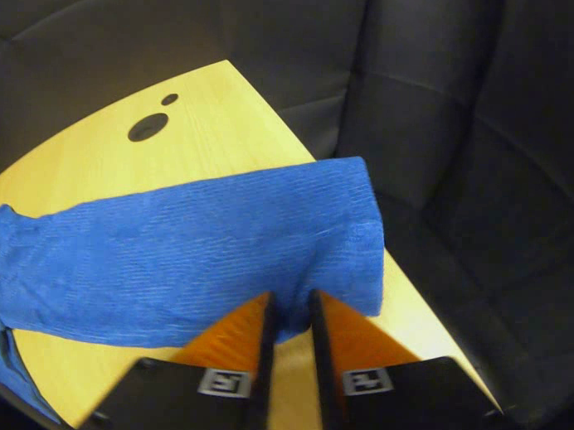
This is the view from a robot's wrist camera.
<question>How far does the camera sit from the spot at [100, 96], in inches? Tell me briefly.</question>
<answer>11.8 in, roughly.</answer>
<question>Checking: how far is the spot at [173, 41] from my camera right now, in inches? Tell me briefly.</question>
<answer>Roughly 10.7 in from the viewpoint.</answer>
<question>Nearer to camera: the spot at [480, 118], or the spot at [336, 126]? Tell me briefly.</question>
<answer>The closer one is the spot at [480, 118].</answer>
<question>Of the two, the spot at [329, 52] and the spot at [434, 152], which one is farther back? Tell me briefly.</question>
<answer>The spot at [434, 152] is the more distant one.</answer>
<question>Estimate how far from the lens the spot at [460, 169] is. Measure in inches. Tell me briefly.</question>
<answer>17.6 in.</answer>
